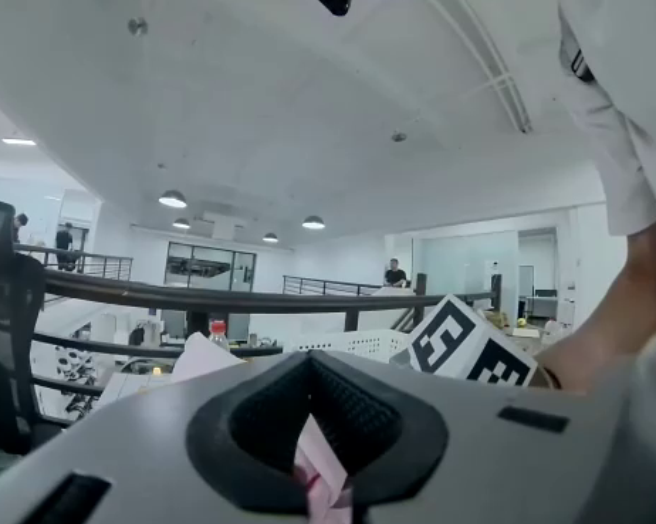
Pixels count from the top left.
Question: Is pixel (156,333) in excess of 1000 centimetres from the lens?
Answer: No

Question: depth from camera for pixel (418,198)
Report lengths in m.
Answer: 3.790 metres

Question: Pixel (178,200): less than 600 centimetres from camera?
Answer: Yes

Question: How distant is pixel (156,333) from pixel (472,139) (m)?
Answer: 9.513 metres

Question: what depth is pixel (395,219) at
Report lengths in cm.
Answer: 416.4 centimetres

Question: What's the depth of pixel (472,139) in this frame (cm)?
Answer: 291.5 centimetres

